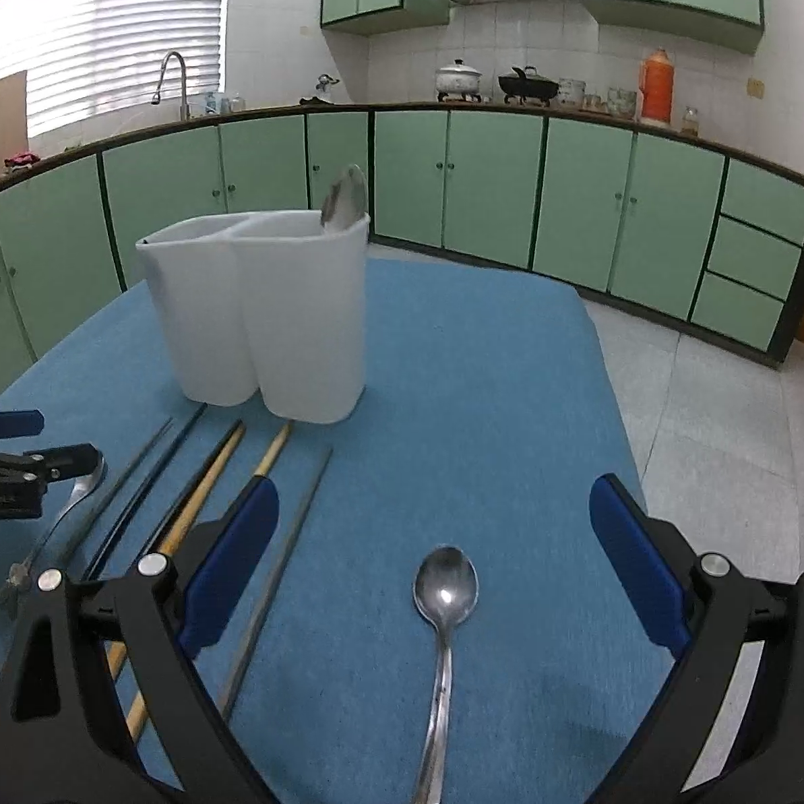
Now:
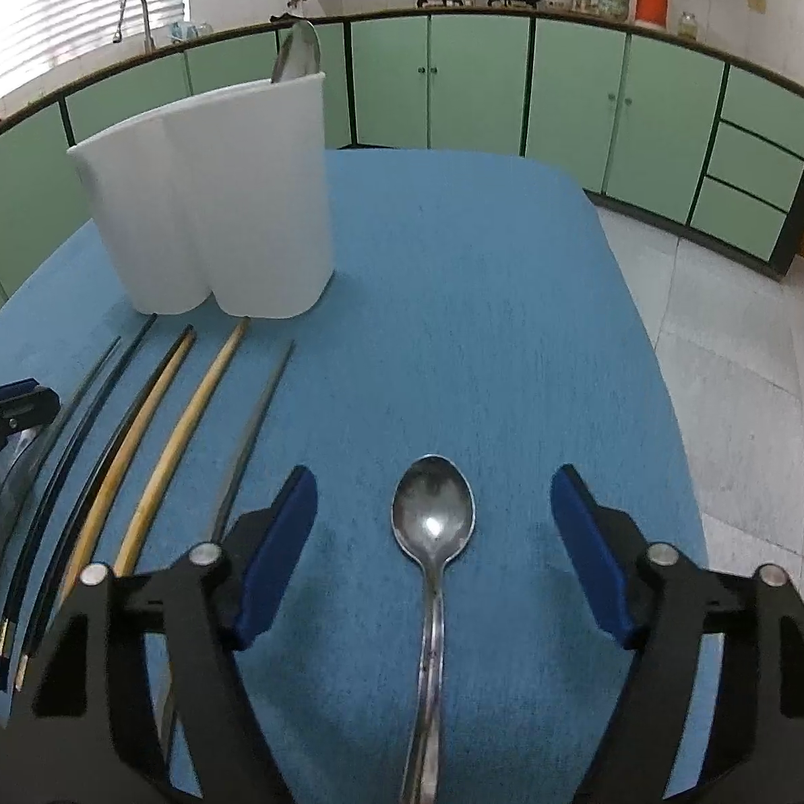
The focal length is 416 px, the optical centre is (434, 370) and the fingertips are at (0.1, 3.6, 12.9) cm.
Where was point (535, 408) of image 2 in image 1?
[533, 510]
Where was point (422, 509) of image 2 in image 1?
[437, 583]
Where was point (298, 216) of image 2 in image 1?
[345, 342]
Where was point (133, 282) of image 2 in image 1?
[188, 374]
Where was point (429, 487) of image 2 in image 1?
[443, 566]
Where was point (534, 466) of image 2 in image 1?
[529, 556]
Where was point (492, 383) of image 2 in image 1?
[498, 489]
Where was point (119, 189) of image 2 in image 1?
[184, 294]
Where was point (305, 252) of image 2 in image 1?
[348, 371]
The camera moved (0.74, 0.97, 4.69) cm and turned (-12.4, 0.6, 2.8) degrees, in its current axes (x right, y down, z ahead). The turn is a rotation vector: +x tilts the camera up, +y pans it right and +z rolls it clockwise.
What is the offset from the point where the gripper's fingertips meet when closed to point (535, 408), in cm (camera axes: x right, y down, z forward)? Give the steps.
Match in image 1: (533, 510)
Lens distortion: too large to triangulate
Depth by eye ≈ 17.3 cm
Right of the camera = (x - centre x) · depth / focal length = (535 - 434) · 17.3 / 416 = 4.2 cm
Down from the camera = (y - centre y) · depth / focal length = (408 - 370) · 17.3 / 416 = 1.6 cm
Offset = (right, down, depth) - fingertips = (4.2, 1.6, 17.3) - (0.1, 3.6, 12.9) = (4.1, -2.0, 4.4) cm
Between the fingers? no
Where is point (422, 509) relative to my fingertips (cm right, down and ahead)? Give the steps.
Match in image 1: (437, 583)
Lens distortion: too large to triangulate
Depth by eye ≈ 13.3 cm
Right of the camera ≈ -0.4 cm
Down from the camera ≈ 4.6 cm
Offset = (right, down, depth) - fingertips = (-0.4, 4.6, 13.3) - (0.1, 3.6, 12.9) = (-0.5, 1.0, 0.4) cm
Between the fingers? maybe
